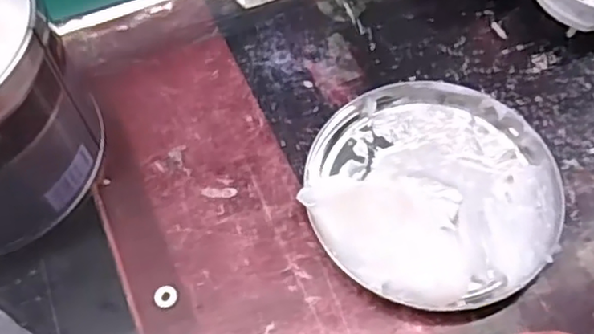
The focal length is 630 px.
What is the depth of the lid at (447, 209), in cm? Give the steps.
Endpoints: (295, 197), (564, 197)
Real size ≈ 13.8 cm
Size in the image = 564 - 295 = 269 px
Depth = focal length * real size / size in the image = 630 * 13.8 / 269 = 32.3 cm
